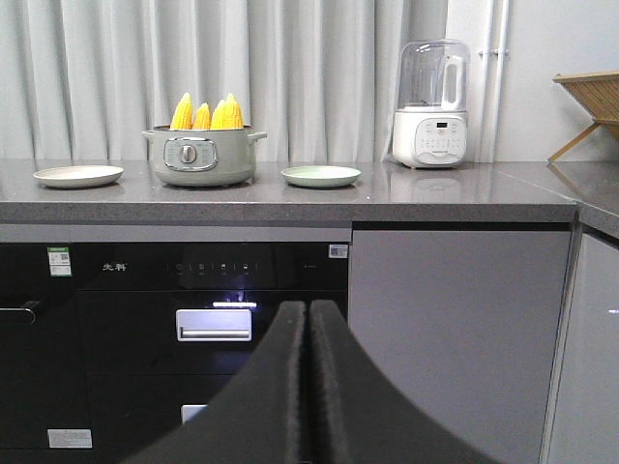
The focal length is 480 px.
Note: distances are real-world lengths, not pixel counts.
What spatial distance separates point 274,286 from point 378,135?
2.445 ft

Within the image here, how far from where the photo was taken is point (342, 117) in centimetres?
156.4

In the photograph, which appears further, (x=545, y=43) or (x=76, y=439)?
(x=545, y=43)

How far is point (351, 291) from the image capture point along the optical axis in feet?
3.385

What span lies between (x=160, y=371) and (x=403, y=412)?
1.115 m

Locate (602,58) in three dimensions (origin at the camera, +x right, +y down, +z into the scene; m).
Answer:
(0.909, -0.495, 1.501)

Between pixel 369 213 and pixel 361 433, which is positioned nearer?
pixel 361 433

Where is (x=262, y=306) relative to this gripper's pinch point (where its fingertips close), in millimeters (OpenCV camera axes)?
(-101, 165, 924)

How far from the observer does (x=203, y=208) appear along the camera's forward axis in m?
0.972

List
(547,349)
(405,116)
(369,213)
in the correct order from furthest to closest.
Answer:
(405,116)
(547,349)
(369,213)

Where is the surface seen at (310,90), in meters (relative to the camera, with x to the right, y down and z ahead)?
(0.006, -0.406, 1.531)

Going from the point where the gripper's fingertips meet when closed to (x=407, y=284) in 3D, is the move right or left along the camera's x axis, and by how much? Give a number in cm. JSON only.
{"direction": "right", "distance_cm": 21.0}

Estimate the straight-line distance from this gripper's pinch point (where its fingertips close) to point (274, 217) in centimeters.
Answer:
86.0

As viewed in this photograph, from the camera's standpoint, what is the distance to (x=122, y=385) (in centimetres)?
109.0

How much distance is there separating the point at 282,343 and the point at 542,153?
1.689 meters

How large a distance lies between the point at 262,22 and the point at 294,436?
5.147 feet

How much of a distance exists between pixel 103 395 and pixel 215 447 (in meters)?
1.190

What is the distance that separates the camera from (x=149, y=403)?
3.621 feet

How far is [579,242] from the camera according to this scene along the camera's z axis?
979mm

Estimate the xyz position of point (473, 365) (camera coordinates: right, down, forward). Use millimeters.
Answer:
(365, 331, 1075)

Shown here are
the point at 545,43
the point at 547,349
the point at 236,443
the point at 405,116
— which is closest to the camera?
the point at 236,443

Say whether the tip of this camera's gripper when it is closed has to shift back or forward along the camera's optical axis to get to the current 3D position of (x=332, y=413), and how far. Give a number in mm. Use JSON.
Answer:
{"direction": "back", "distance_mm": 49}

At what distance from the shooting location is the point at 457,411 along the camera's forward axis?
1109 mm

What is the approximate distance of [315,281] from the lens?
1.030 metres

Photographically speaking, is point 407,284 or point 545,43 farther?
point 545,43

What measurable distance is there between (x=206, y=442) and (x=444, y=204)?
0.953 meters

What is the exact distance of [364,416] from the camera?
0.070 metres
